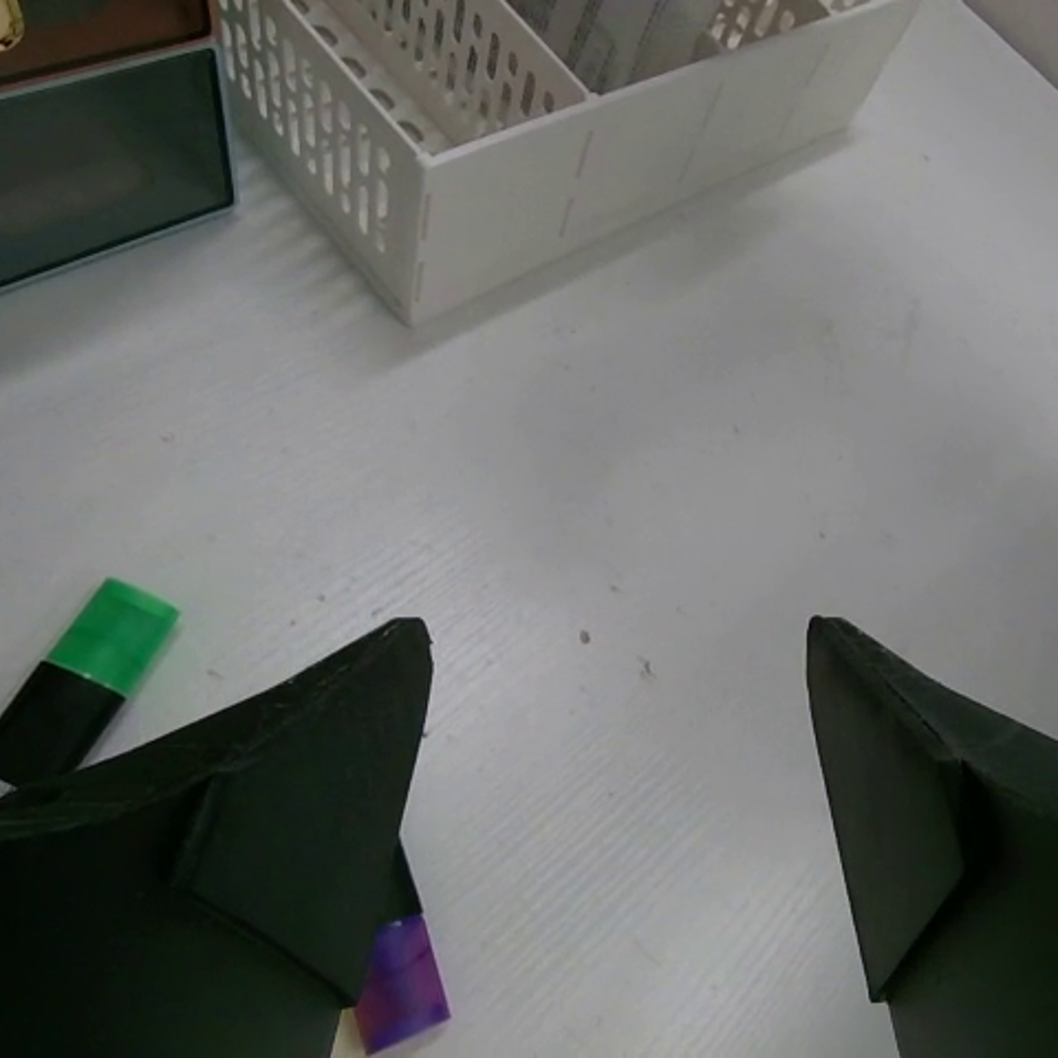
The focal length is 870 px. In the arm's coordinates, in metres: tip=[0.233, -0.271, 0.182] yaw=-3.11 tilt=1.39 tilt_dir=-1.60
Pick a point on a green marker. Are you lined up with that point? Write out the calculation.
Green marker: pixel (98, 662)
Spot straight below the gripper: (481, 818)
Offset right in the picture ≈ -0.125 m
Offset up in the picture ≈ 0.038 m
Picture right, in the arm's axes = (cos(yaw), sin(yaw)) = (cos(-3.11), sin(-3.11)) = (-1.000, -0.032)
Picture up, in the arm's axes = (-sin(yaw), cos(yaw)) = (0.032, -1.000)
Move = offset right × picture right + offset up × picture up = -0.125 × (-1.000, -0.032) + 0.038 × (0.032, -1.000) = (0.126, -0.034) m
Goal = tip + move = (0.233, -0.271) + (0.126, -0.034) = (0.359, -0.305) m
Length of the move = √(0.126² + (-0.034)²) = 0.131 m
Lined up (within 0.02 m)? 0.131 ≥ 0.02, so no
